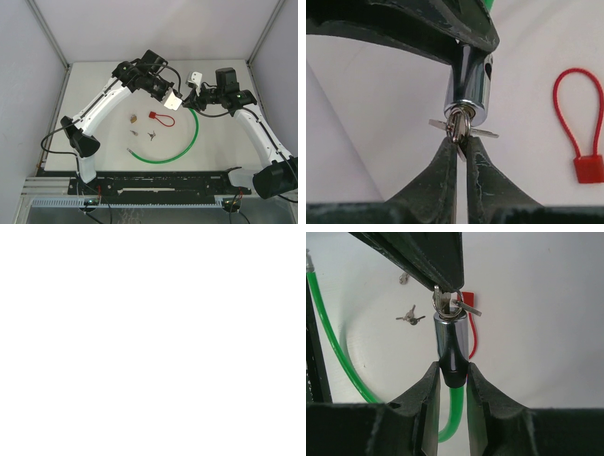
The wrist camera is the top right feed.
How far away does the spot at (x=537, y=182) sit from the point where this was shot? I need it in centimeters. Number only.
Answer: 45.5
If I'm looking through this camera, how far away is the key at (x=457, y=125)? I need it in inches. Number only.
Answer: 5.8
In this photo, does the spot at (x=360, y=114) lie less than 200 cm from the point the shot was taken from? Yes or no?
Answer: yes
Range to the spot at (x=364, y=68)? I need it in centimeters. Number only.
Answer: 61.0
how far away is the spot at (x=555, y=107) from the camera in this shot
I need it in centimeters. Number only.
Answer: 41.3
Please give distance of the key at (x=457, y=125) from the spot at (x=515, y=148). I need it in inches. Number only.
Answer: 13.0
